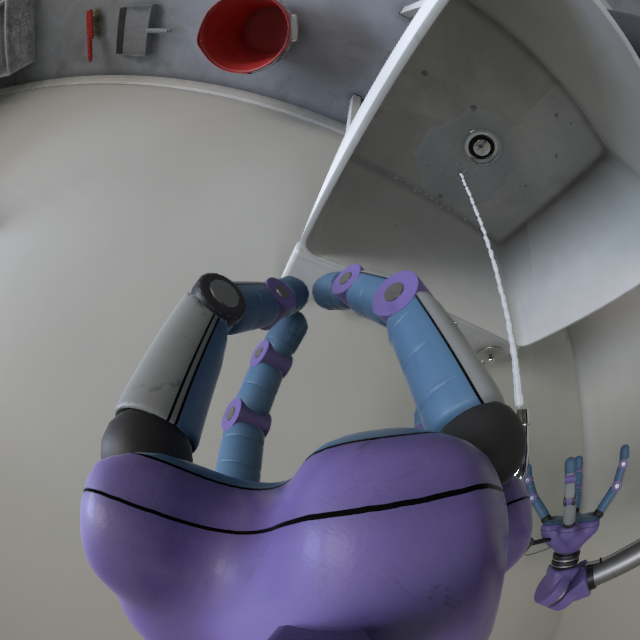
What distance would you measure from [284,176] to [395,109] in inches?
13.01

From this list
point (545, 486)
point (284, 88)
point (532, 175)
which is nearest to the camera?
point (532, 175)

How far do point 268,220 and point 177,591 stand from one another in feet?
1.937

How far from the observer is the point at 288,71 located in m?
0.716

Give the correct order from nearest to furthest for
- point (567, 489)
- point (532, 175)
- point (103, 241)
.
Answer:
point (567, 489) → point (103, 241) → point (532, 175)

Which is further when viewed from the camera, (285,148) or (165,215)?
(285,148)

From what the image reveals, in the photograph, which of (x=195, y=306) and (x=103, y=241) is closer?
(x=195, y=306)

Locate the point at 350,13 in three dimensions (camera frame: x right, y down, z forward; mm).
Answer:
(101, -1020, 484)

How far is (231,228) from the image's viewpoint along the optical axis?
0.506 metres

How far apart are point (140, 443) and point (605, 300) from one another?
2.167 ft

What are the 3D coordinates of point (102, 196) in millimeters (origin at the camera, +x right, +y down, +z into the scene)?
(-479, -272, 422)

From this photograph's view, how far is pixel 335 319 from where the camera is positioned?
505mm

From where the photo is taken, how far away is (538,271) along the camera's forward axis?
503 mm

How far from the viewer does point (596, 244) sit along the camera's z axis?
1.138 ft

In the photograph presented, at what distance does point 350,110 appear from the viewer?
678 millimetres

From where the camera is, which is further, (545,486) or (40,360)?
(545,486)

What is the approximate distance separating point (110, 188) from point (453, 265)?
0.776 meters

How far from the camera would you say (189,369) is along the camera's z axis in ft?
0.210

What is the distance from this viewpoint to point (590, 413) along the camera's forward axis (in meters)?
0.756

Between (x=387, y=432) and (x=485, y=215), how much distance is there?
0.740 metres

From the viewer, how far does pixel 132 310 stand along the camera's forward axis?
37.1cm

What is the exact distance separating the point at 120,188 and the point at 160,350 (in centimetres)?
63.3

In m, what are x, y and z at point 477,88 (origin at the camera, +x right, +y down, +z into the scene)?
(0.298, -0.438, 0.320)
